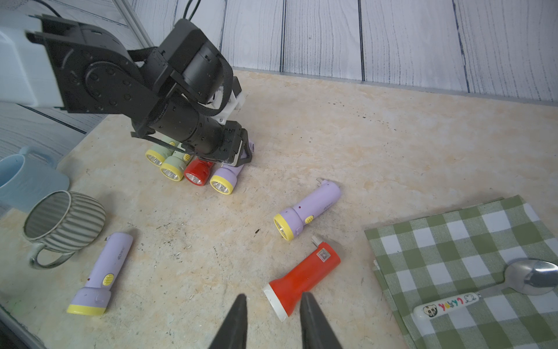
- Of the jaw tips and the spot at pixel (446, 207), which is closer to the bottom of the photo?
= the jaw tips
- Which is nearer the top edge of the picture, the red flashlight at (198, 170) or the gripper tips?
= the red flashlight at (198, 170)
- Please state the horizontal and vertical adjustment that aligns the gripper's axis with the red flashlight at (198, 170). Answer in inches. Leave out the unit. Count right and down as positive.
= (-6.1, 2.3)
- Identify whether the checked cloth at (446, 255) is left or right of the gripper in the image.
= right
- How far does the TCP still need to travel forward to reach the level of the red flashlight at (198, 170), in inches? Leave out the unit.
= 11.6
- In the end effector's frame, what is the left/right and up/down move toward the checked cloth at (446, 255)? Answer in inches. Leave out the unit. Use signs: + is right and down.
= (9.2, 4.4)
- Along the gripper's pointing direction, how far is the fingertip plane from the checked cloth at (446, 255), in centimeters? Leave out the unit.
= 14.1
